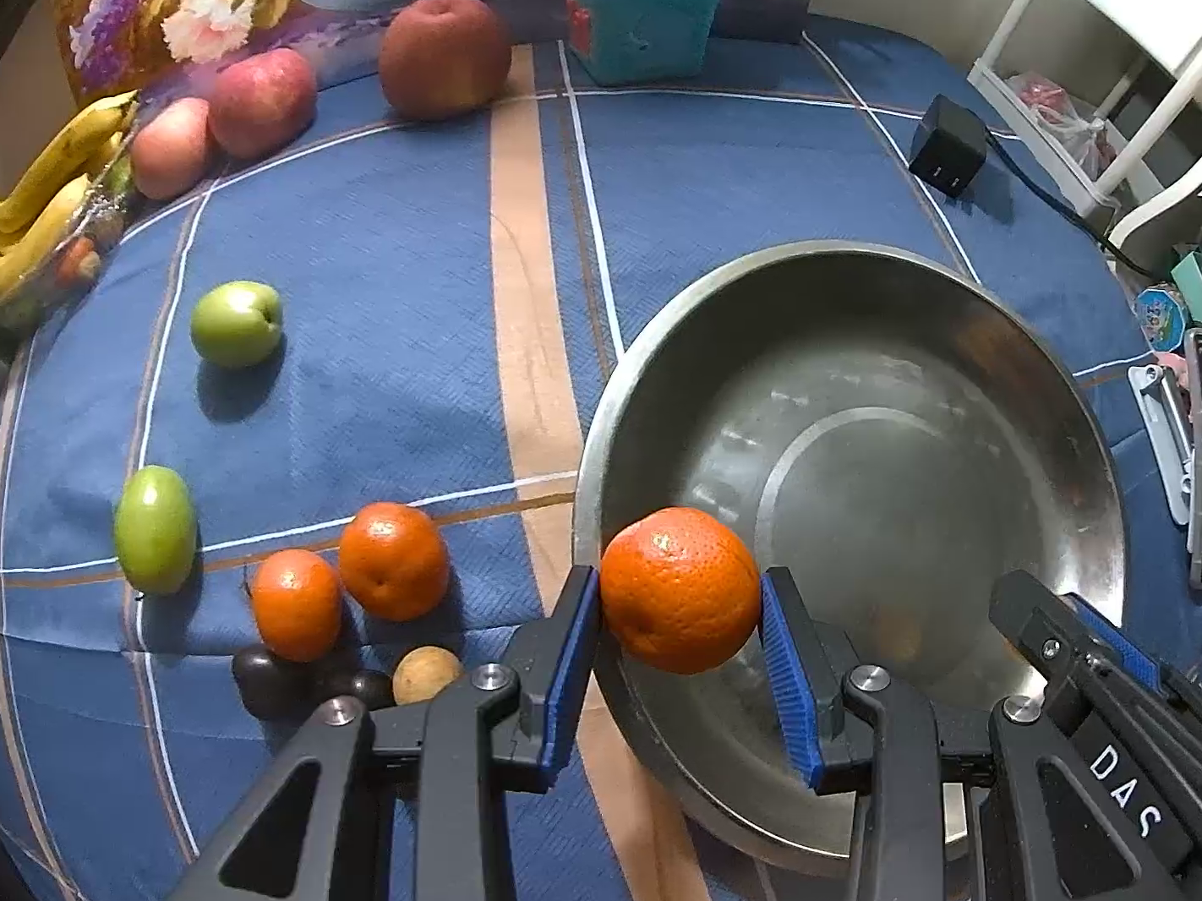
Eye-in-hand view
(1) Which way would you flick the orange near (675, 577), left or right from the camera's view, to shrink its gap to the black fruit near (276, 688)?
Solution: Left
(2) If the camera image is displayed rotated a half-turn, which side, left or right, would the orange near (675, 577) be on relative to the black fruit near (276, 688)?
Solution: Left
